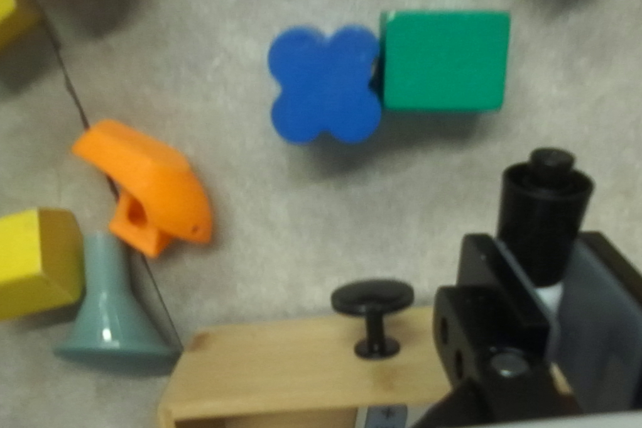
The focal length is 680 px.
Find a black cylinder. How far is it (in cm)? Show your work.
Pixel: (547, 186)
Endpoints: (501, 201), (579, 228)
Span in the image = √((579 - 501)² + (228 - 201)²) = 83 px
True span ≈ 1.8 cm
Distance = focal length × true span / span in the image = 680 × 1.8 / 83 = 14.7 cm
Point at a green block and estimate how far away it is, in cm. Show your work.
Pixel: (443, 44)
Endpoints: (382, 61), (506, 61)
Span in the image = 506 - 382 = 124 px
True span ≈ 4.1 cm
Distance = focal length × true span / span in the image = 680 × 4.1 / 124 = 22.5 cm
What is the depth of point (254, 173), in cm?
28.2
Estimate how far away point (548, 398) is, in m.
0.108
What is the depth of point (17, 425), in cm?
34.6
